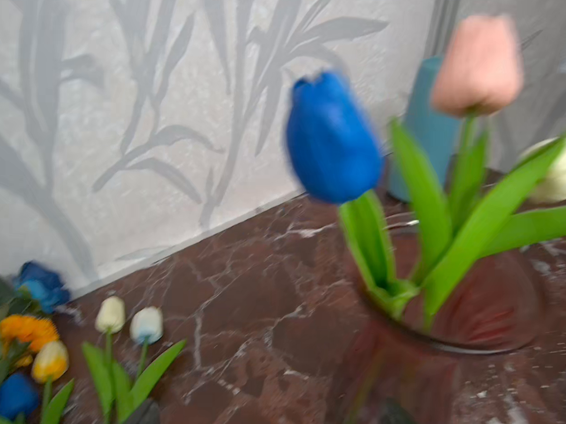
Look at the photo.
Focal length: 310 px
### Which direction, right or left, in the camera's frame, would you tell someone to slide the gripper so it sits level with the yellow tulip @ (50, 361) side to side?
Left.

### If a laser pointer held at the yellow tulip @ (50, 361) put its dot on the blue tulip @ (331, 144), in which direction across the image was it shining, left or right?
Right.

